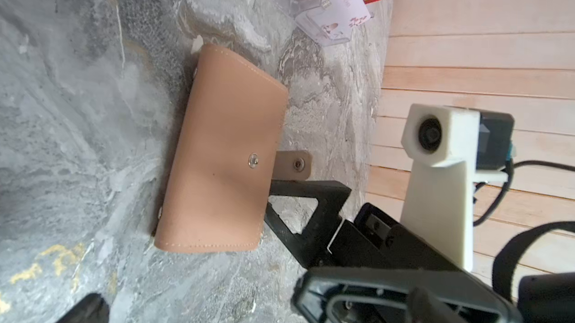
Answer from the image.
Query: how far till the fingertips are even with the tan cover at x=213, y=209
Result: 7.8 centimeters
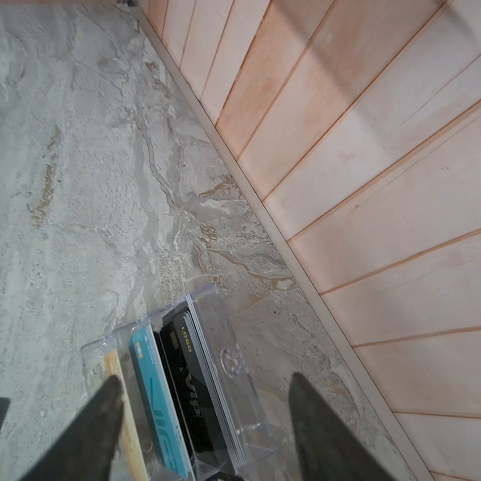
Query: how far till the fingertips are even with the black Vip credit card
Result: 6.5 centimeters
